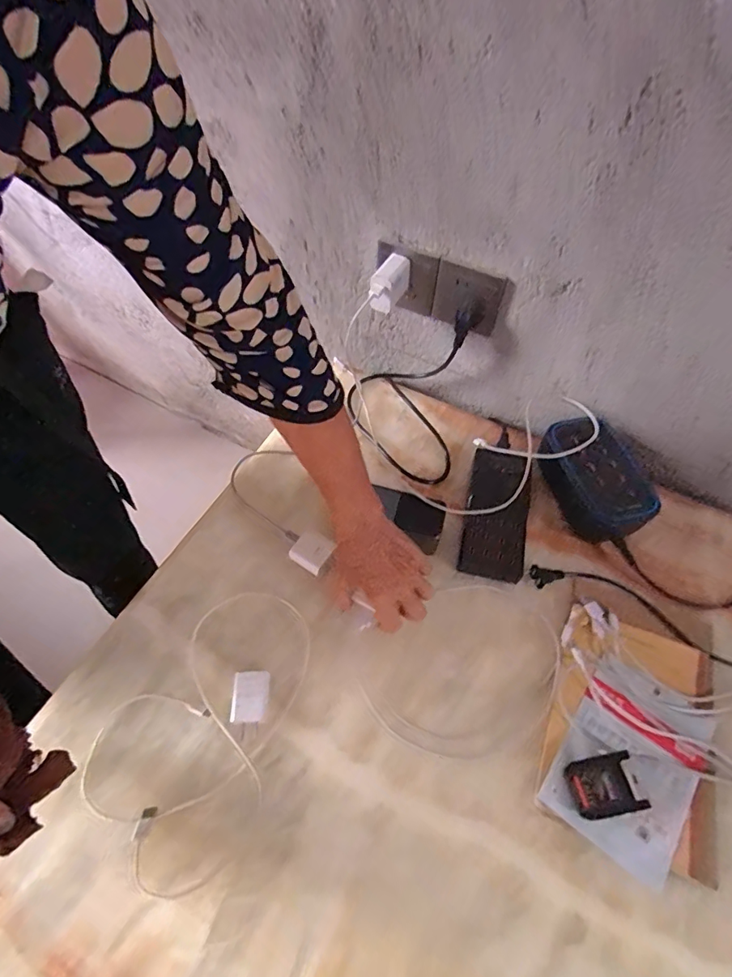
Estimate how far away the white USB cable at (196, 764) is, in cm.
47.5
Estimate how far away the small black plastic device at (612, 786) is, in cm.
43.6
